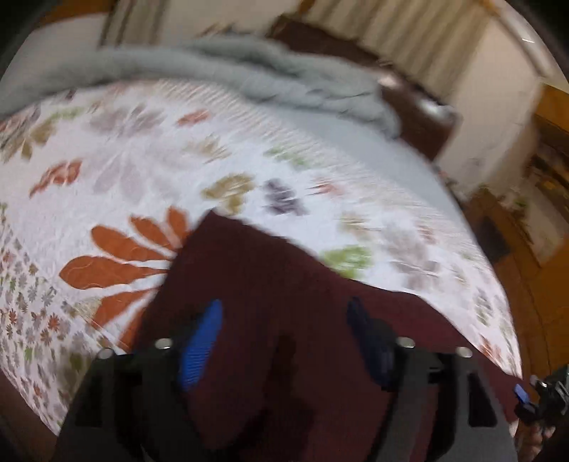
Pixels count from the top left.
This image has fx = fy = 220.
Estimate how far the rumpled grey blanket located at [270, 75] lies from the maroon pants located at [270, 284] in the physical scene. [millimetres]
My estimate is 837 mm.
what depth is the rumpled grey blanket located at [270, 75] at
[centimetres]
That's 66.2 cm.
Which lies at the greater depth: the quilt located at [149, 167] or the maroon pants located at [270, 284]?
Looks like the quilt.
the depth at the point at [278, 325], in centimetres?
Close to 15.9 cm.
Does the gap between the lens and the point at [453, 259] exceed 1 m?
no
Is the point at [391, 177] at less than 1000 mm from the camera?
yes
